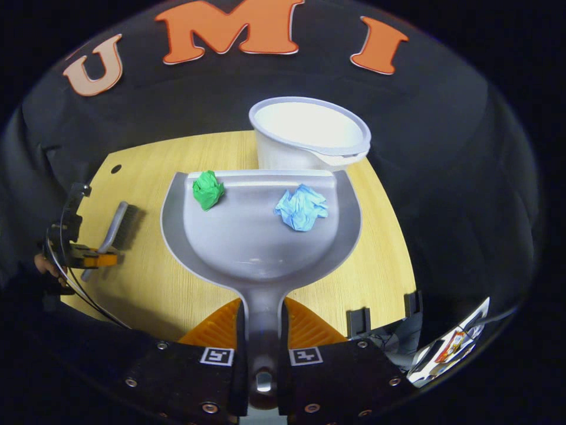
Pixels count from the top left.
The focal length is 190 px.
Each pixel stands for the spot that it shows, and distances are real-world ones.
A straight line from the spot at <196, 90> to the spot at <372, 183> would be 0.542 metres long.
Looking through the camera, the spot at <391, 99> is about 0.401 metres away.
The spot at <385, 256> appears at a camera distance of 0.332 metres.
